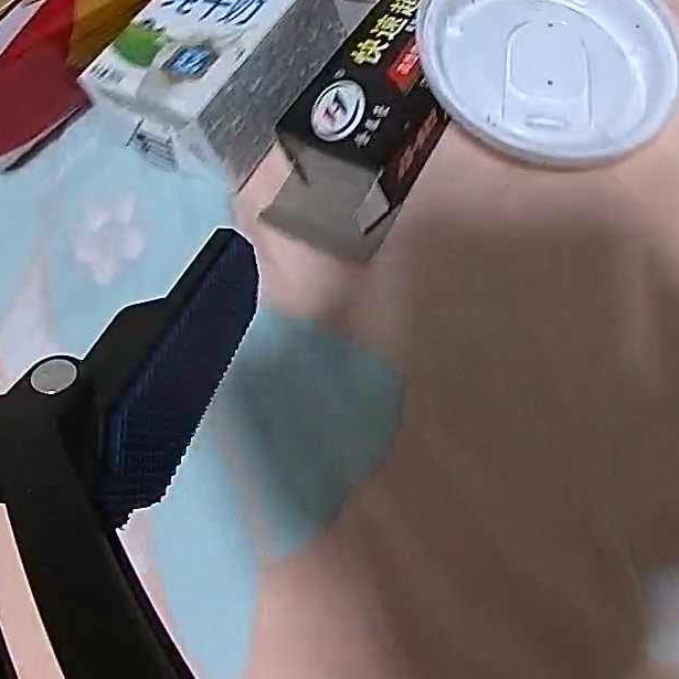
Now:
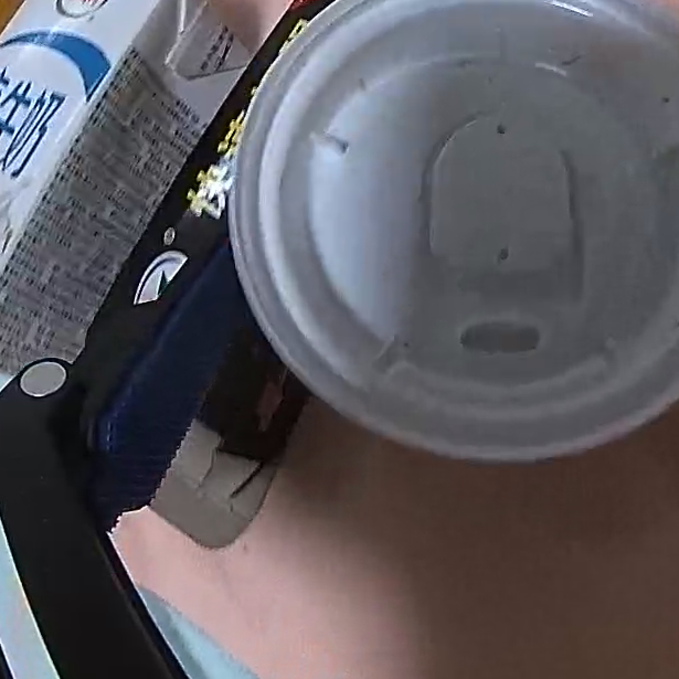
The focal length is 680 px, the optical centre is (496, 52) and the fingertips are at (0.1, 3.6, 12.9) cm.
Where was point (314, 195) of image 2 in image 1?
[445, 49]
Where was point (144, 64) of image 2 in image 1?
out of view
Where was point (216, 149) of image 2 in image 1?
[370, 32]
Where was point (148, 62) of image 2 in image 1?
out of view
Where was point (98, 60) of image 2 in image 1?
out of view
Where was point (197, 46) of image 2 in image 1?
out of view
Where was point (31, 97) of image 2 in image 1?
out of view
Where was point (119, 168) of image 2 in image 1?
[302, 36]
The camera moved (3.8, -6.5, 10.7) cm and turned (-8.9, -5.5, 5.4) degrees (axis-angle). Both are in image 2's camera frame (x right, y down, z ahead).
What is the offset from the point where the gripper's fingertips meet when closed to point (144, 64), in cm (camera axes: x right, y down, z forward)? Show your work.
Match in image 1: out of view, so can't triangulate
Depth: about 14.2 cm
Right of the camera: about -8.2 cm
Down from the camera: about 0.3 cm
Offset = (right, down, depth) - fingertips = (-8.2, 0.3, 14.2) - (0.1, 3.6, 12.9) = (-8.3, -3.3, 1.3) cm
Between the fingers? no
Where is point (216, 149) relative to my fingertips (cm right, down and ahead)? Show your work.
Match in image 1: (370, 32)
Lens distortion: large, but it has little effect on this depth
With the camera's turn undone = (370, 32) rotated by (8.9, 5.5, -5.4) degrees = (429, -65)
Disparity in y = -65 - 149 = -214 px
Pixels from centre = -65 - 52 = -117 px
Depth = (focal length * move down - pixels from centre * move ahead) / disparity = (680 * (-6.5) - (-117) * 10.7) / (-214) = (-4420 - (-1251.9)) / (-214) = -3168.1 / (-214) = 14.8 cm
Right of the camera: about -6.5 cm
Down from the camera: about 2.3 cm
Offset = (right, down, depth) - fingertips = (-6.5, 2.3, 14.8) - (0.1, 3.6, 12.9) = (-6.6, -1.3, 1.9) cm
Between the fingers? no
